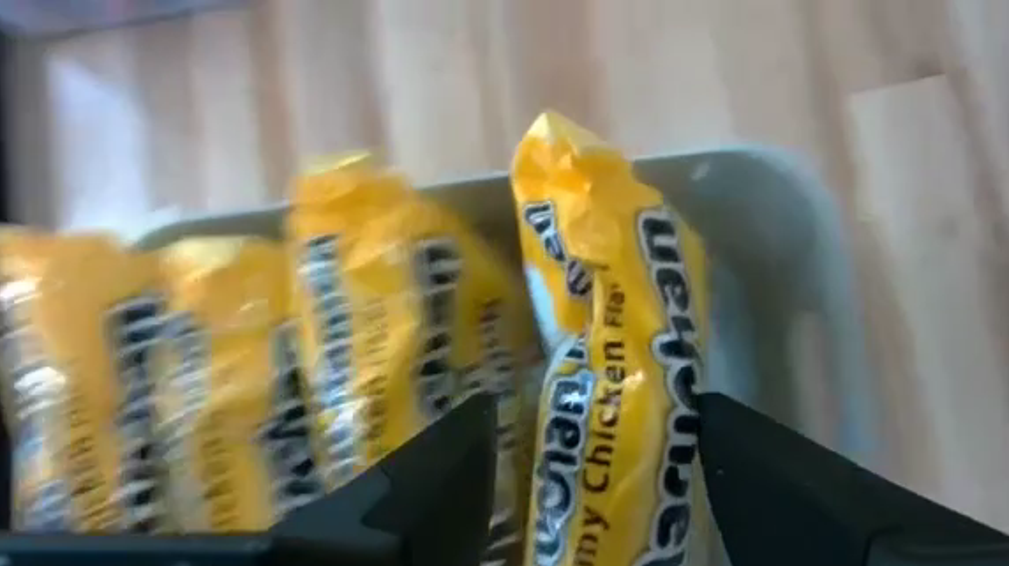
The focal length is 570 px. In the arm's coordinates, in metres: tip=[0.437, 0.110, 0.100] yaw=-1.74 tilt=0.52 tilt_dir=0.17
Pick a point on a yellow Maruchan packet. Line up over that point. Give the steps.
Yellow Maruchan packet: at (607, 335)
Where the gripper would land: (607, 421)
Error right in the image ≈ 0.001 m
Error up in the image ≈ 0.015 m
Image right, in the arm's axes = (cos(yaw), sin(yaw)) = (cos(-1.74), sin(-1.74)) = (-0.168, -0.986)
Image up, in the arm's axes = (-sin(yaw), cos(yaw)) = (0.986, -0.168)
Move = error right × image right + error up × image up = 0.001 × (-0.168, -0.986) + 0.015 × (0.986, -0.168) = (0.015, -0.004) m
New position = tip + move = (0.437, 0.110) + (0.015, -0.004) = (0.452, 0.106) m
Length of the move = √(0.015² + (-0.004)²) = 0.016 m
Lined up before moving (within 0.02 m)? 0.016 < 0.02, so yes
